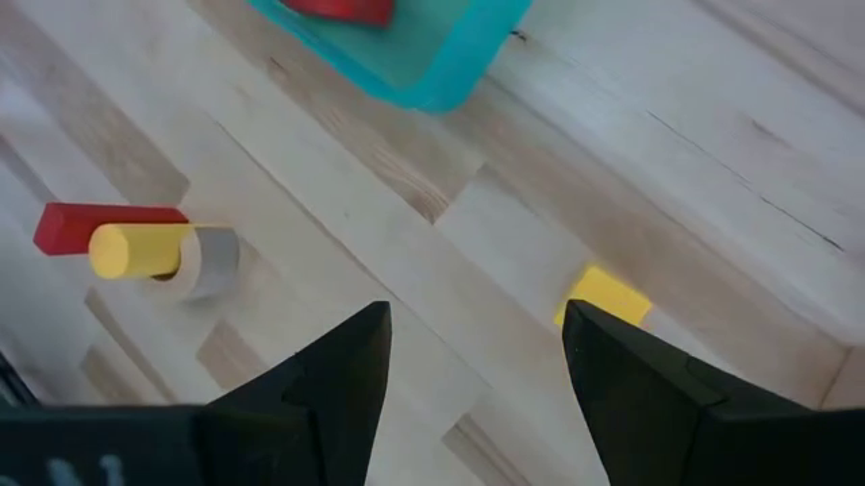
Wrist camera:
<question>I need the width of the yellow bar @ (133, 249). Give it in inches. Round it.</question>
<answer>1</answer>
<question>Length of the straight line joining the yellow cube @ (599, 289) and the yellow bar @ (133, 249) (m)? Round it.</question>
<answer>0.24</answer>
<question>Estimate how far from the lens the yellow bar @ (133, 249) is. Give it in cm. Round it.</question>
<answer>23</answer>
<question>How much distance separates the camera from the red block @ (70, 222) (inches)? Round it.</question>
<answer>9</answer>
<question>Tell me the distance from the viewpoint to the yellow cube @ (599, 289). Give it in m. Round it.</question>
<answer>0.21</answer>
